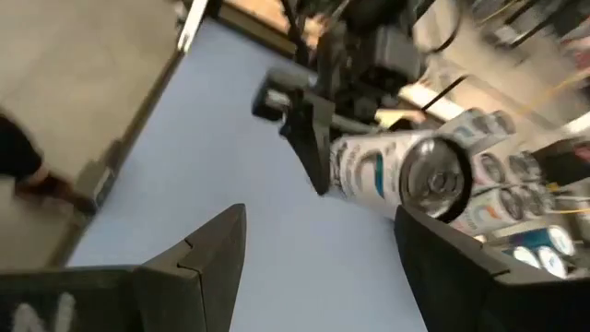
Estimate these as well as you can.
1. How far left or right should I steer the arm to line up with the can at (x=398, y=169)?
Approximately 0.047 meters to the right.
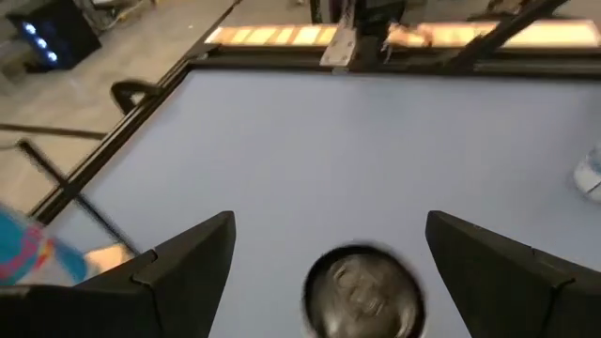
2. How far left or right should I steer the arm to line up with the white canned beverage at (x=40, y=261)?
Approximately 0.206 meters to the left.
